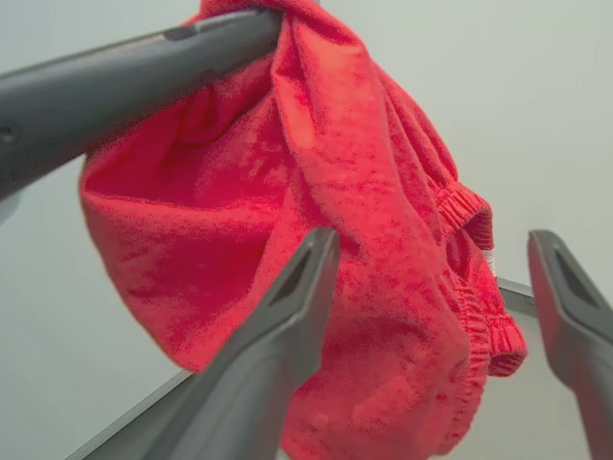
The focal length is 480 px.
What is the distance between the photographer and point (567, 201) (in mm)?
632

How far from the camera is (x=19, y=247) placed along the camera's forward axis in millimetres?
569

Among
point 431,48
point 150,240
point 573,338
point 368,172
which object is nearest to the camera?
point 573,338

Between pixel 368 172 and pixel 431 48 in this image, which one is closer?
pixel 368 172

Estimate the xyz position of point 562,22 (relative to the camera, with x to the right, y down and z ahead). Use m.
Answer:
(0.317, -0.262, 0.530)

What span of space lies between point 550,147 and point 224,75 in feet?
2.00

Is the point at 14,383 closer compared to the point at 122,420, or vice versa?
the point at 14,383

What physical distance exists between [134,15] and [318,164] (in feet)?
1.78

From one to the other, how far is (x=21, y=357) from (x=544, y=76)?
2.327 feet

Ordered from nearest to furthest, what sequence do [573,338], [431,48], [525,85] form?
1. [573,338]
2. [525,85]
3. [431,48]

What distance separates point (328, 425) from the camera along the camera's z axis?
0.14 metres

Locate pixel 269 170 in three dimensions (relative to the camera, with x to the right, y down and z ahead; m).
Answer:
(-0.010, -0.018, 0.147)

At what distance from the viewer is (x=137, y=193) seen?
147mm

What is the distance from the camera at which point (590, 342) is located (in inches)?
2.76

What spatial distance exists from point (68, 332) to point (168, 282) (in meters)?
0.54

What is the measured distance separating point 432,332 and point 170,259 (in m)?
0.08

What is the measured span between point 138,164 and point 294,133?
47mm

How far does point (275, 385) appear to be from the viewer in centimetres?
8.0

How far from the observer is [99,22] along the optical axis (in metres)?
0.56

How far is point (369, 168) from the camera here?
0.12 metres

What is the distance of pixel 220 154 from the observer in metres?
0.15

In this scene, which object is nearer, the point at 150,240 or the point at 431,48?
the point at 150,240

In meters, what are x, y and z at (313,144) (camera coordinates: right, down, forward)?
(0.002, -0.022, 0.126)
